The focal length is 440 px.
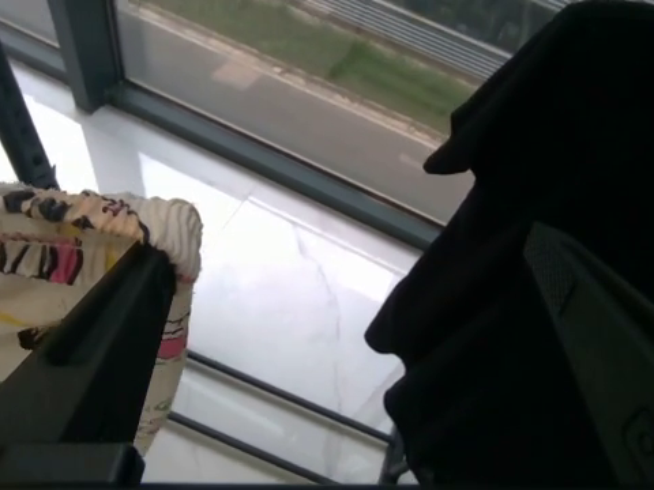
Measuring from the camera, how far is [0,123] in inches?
20.97

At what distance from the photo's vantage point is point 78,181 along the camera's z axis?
1.486 m

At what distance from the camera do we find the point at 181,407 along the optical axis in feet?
3.819

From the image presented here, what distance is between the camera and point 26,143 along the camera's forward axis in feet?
1.862

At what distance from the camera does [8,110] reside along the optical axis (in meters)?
0.532
